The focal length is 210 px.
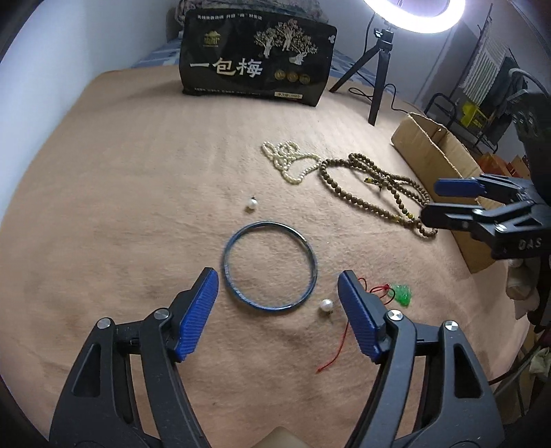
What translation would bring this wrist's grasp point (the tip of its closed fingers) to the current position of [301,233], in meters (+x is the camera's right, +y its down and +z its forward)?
(0.021, -0.022, 0.042)

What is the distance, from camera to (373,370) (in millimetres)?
116

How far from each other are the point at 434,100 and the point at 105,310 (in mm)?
2452

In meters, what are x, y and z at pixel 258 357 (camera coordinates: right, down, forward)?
(-0.012, 0.089, 0.114)

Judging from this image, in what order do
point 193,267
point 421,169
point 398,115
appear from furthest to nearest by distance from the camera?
point 398,115
point 421,169
point 193,267

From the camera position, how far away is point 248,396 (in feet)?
0.318

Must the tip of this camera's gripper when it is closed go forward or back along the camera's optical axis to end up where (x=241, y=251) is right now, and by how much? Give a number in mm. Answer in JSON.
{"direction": "forward", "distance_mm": 23}

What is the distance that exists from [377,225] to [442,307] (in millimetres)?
116

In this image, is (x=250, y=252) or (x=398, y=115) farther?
(x=398, y=115)

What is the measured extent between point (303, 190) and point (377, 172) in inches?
4.48

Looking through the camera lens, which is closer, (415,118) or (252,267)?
(252,267)

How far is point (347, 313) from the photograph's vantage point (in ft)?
0.315

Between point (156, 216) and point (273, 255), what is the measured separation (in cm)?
10.0

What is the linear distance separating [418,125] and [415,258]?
0.635ft

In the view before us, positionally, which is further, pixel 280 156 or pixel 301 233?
pixel 280 156

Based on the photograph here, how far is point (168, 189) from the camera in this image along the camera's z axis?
17.0 centimetres

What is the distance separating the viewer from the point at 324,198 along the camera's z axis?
19.9 cm

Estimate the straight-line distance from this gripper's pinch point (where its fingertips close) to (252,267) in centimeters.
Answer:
2.4

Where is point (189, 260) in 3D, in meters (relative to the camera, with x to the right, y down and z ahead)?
(-0.062, 0.030, 0.141)

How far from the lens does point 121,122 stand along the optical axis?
0.702 feet

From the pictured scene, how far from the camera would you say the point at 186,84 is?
270mm

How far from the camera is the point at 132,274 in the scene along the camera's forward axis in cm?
12.4

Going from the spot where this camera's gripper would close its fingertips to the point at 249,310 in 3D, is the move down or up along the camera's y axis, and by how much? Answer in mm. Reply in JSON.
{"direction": "down", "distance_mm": 27}

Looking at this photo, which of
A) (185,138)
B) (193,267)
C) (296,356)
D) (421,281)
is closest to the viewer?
(296,356)

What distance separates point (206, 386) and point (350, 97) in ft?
1.756

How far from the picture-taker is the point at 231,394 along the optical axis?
0.316 ft

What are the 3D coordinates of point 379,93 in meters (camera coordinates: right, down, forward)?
(0.196, -0.236, 0.318)
